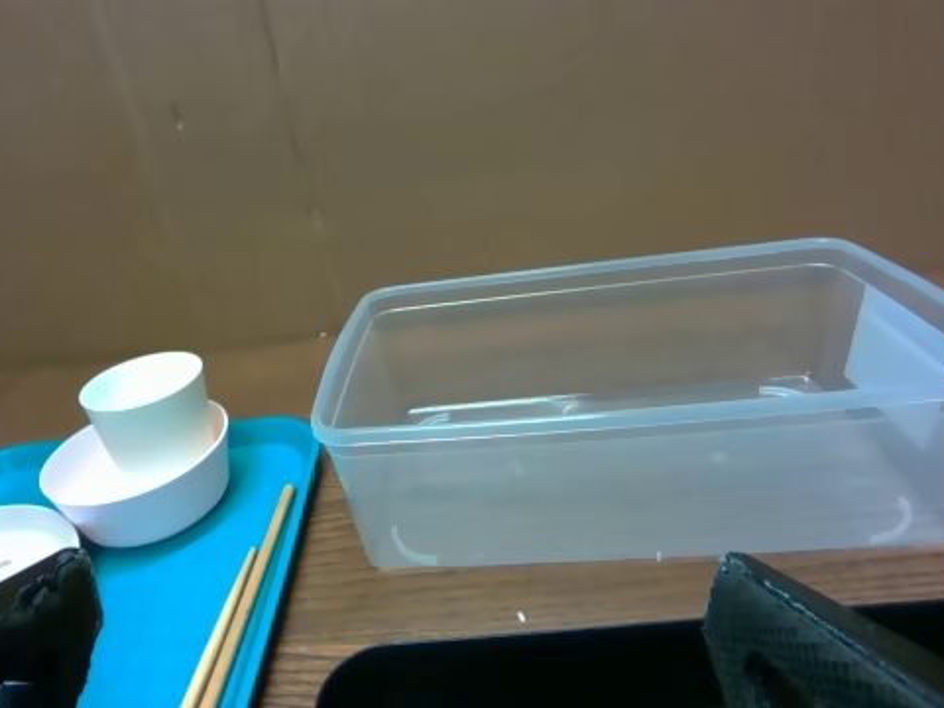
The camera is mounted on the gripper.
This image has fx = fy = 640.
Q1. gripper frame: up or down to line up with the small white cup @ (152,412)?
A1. Down.

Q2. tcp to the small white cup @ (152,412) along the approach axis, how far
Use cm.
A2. Approximately 25.3 centimetres.

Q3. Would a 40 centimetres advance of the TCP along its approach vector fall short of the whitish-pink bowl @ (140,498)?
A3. No.

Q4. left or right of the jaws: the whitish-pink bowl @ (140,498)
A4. Left.

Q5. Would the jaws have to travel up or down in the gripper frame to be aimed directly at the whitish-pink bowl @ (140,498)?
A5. Down.

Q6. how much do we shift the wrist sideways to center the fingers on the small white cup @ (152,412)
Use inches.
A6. Left 5.8 inches.

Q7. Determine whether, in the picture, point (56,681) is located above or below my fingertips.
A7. Below.

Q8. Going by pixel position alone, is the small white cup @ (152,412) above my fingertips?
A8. Yes.

